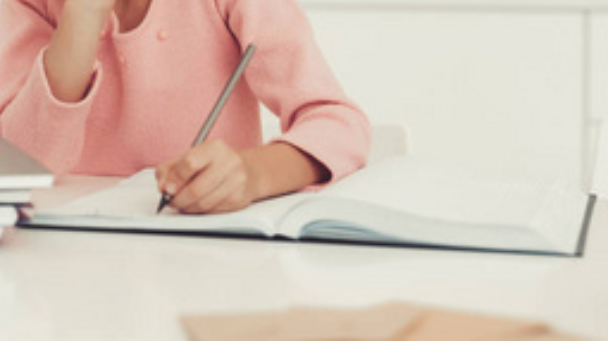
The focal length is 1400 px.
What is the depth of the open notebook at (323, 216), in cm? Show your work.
Edges: (32, 212), (584, 241)
Actual span ≈ 35.9 cm
Span in the image = √((584 - 32)² + (241 - 212)²) = 553 px
Depth = focal length · actual span / span in the image = 1400 · 35.9 / 553 = 90.9 cm
